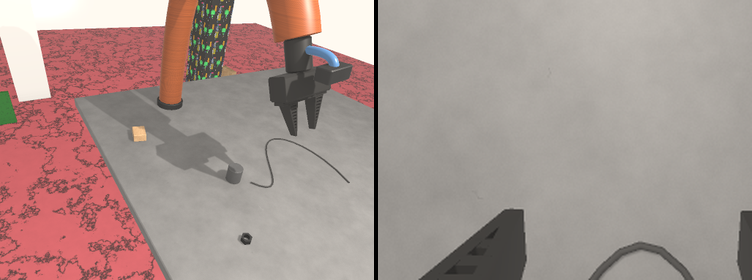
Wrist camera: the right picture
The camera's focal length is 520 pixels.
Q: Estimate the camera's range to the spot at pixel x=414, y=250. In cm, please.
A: Approximately 32.3 centimetres.
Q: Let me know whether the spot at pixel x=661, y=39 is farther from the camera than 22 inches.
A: no
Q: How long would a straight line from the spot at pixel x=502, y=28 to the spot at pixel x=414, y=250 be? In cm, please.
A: Close to 13.9 centimetres.
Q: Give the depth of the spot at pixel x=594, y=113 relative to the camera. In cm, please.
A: Approximately 30.1 centimetres.
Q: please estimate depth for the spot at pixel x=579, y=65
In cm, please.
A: Depth: 30.4 centimetres.
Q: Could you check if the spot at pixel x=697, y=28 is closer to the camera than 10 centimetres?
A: no
